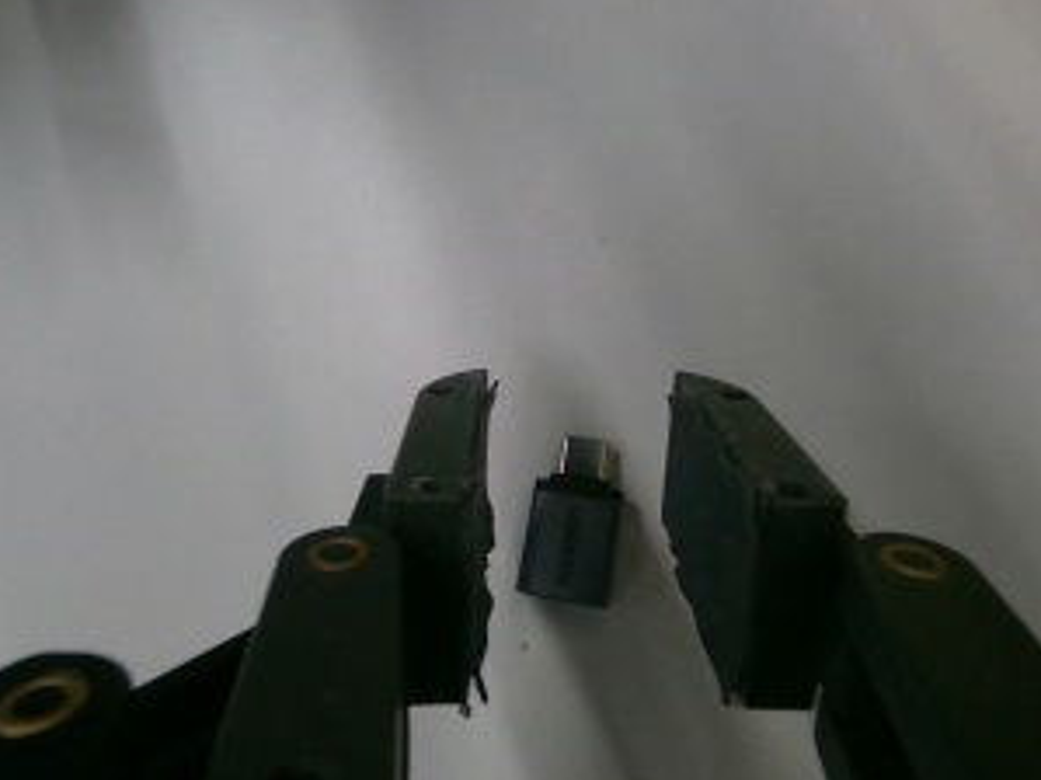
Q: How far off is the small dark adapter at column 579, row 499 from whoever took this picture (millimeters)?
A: 120
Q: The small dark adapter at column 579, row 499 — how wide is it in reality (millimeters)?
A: 14
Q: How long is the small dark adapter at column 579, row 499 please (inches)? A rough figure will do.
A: 1
